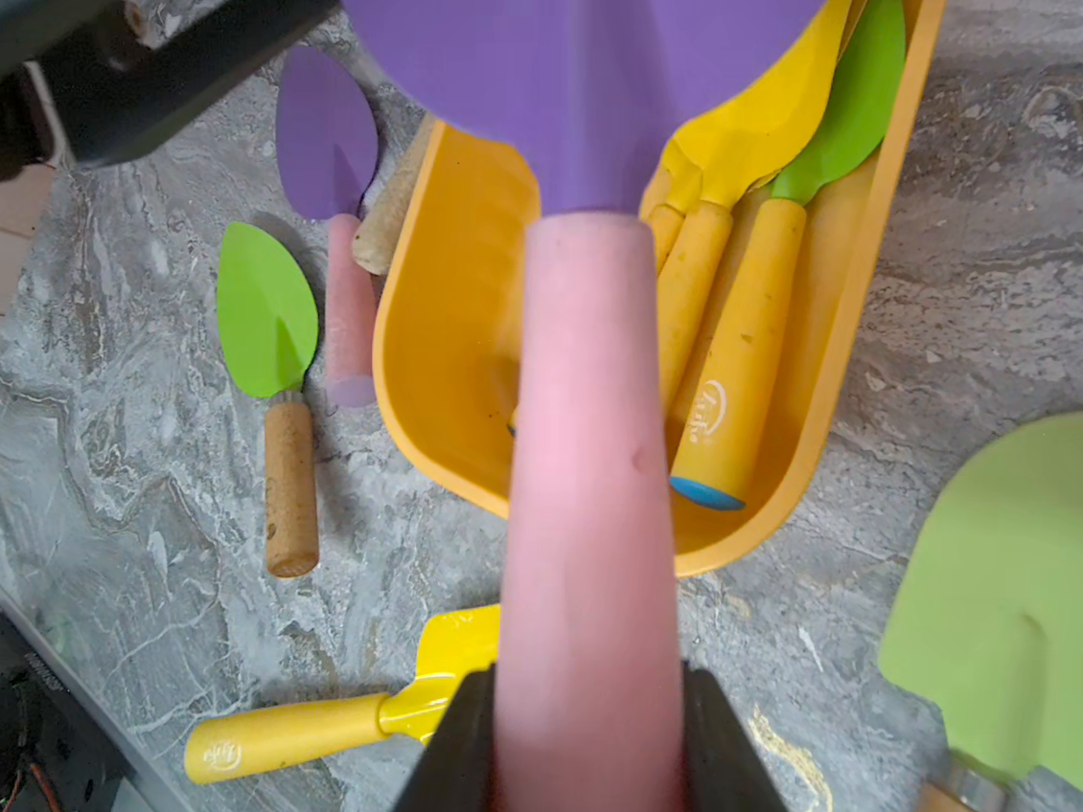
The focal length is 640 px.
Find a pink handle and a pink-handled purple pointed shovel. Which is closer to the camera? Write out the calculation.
Pink handle: pixel (345, 287), depth ≈ 31.6 cm
Pink-handled purple pointed shovel: pixel (326, 120), depth ≈ 37.3 cm
Depths: 31.6 < 37.3
Closer: pink handle
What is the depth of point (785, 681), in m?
0.22
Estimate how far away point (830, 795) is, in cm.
21.0
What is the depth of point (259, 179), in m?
0.41
